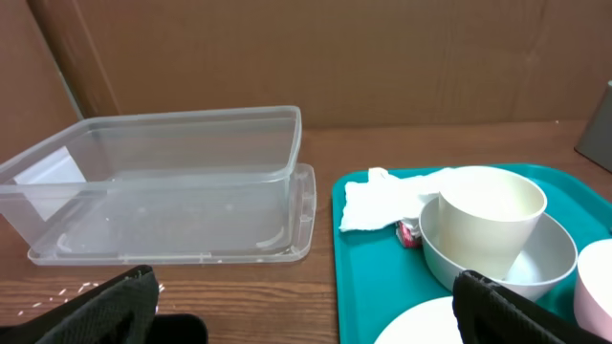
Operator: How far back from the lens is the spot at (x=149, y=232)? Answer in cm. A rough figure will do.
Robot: Roughly 32 centimetres.
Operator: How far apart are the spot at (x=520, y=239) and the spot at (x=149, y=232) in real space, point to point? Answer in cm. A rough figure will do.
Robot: Roughly 34 centimetres.
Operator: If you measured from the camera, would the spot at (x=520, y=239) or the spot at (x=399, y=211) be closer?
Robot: That would be the spot at (x=520, y=239).
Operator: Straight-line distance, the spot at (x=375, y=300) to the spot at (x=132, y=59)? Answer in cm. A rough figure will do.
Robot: Roughly 61 centimetres in a straight line.
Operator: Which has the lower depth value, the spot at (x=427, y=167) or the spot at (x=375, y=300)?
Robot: The spot at (x=375, y=300) sits closer.
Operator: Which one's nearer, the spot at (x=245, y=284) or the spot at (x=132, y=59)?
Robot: That would be the spot at (x=245, y=284).
